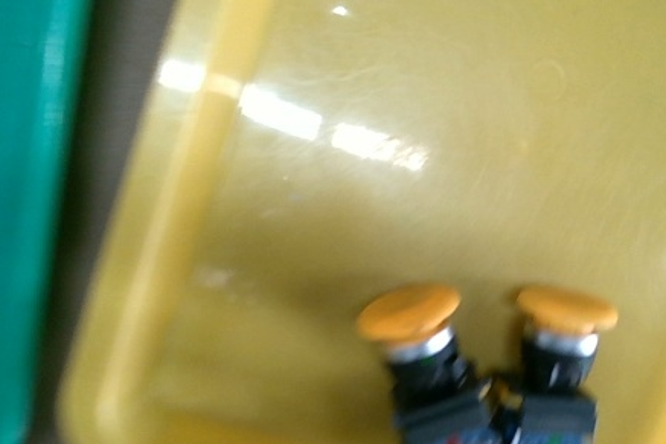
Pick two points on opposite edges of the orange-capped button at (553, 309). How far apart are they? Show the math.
True size ≈ 3.8 cm
Edges: (517, 302), (614, 323)
Size in the image = √((614 − 517)² + (323 − 302)²) = 99 px
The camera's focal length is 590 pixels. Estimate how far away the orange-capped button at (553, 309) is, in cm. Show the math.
Depth = focal length × true size / size in the image = 590 × 3.8 / 99 = 22.6 cm
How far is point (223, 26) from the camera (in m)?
0.192
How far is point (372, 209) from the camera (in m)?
0.234
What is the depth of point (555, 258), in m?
0.251
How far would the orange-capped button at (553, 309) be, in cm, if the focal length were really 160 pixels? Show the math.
Depth = focal length × true size / size in the image = 160 × 3.8 / 99 = 6.1 cm
